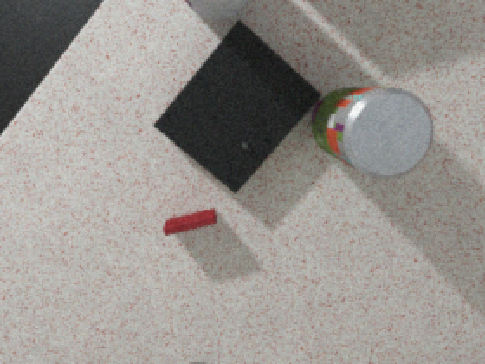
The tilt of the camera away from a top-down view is 12 degrees.
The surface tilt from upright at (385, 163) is 90 degrees.
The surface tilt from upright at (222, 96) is 90 degrees.
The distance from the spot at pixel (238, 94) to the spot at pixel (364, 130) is 5 in.
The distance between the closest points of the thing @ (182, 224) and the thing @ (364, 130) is 5 in.
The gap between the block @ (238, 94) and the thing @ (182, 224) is 1 in.
